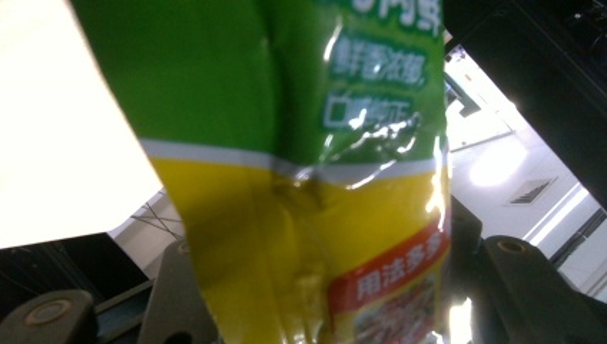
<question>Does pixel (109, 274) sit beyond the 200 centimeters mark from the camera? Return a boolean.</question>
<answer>false</answer>
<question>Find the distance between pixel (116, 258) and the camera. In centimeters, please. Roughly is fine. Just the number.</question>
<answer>119</answer>
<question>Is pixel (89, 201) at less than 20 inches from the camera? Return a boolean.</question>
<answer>true</answer>
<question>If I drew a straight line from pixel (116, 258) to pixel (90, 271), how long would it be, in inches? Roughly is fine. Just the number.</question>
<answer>4</answer>
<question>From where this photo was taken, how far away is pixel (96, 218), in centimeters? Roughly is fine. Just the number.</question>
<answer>45</answer>
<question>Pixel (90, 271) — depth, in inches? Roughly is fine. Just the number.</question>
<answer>44</answer>
